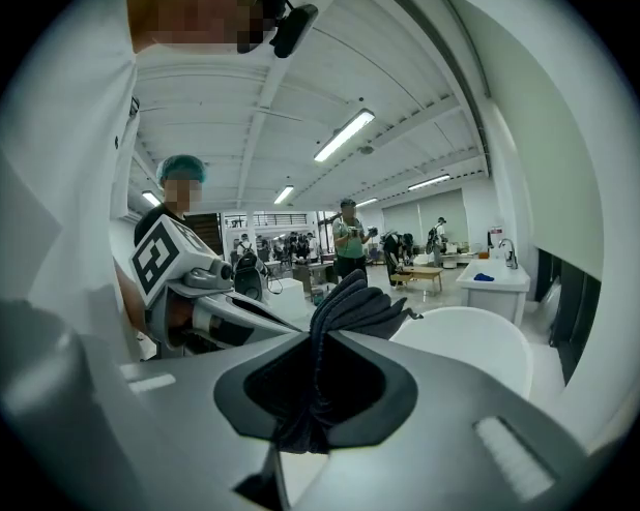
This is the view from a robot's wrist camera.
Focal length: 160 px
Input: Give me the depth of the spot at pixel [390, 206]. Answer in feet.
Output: 15.5 feet
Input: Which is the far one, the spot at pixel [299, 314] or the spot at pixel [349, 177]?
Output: the spot at pixel [349, 177]
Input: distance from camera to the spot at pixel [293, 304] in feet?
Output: 8.3 feet
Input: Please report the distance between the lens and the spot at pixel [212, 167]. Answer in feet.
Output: 8.0 feet
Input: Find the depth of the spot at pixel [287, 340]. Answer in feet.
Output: 0.3 feet
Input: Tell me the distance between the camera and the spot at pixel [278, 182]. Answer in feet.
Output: 12.1 feet
